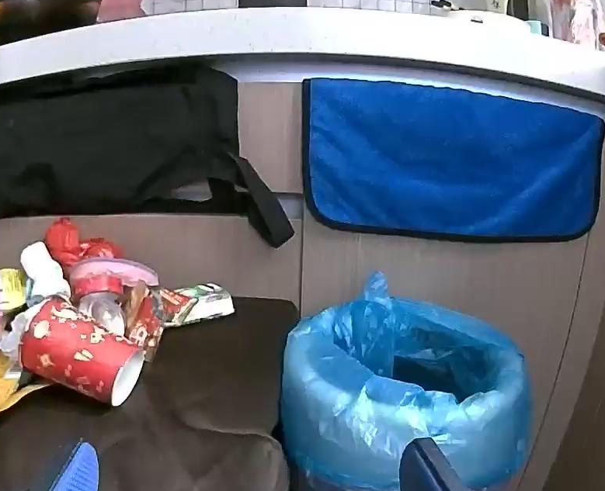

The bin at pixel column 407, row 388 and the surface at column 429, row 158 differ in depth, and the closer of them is the bin at pixel column 407, row 388.
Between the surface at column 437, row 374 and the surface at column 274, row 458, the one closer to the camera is the surface at column 274, row 458.
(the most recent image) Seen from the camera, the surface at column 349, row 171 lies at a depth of 52.4 cm.
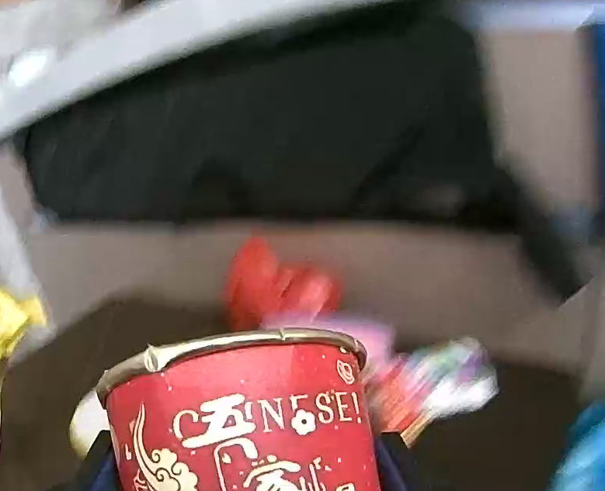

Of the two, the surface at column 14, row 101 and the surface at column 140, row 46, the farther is the surface at column 14, row 101.
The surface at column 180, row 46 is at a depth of 40.3 cm.
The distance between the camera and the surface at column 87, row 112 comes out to 54.1 cm.
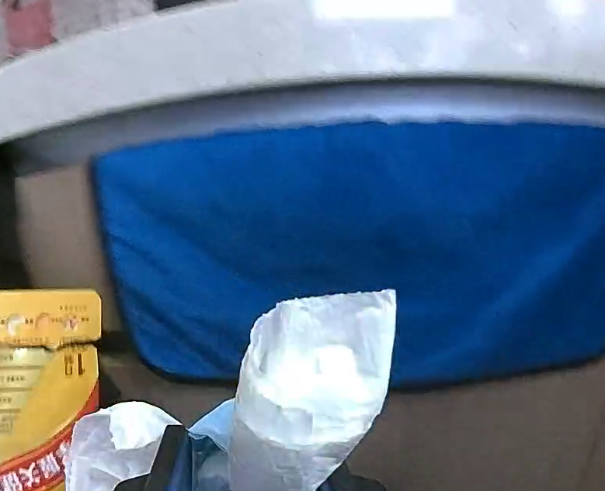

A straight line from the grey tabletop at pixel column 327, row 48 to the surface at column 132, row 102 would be 11.6 cm long.
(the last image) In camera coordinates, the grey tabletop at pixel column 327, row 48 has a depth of 24.2 cm.
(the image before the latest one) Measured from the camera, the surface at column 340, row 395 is 8.9 cm away.
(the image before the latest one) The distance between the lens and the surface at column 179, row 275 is 58.8 cm.
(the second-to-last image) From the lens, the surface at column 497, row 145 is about 31.2 cm away.
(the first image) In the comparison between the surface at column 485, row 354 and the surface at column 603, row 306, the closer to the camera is the surface at column 485, row 354.
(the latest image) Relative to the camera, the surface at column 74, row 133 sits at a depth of 30.2 cm.
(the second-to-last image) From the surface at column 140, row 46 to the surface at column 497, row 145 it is 33.6 cm.
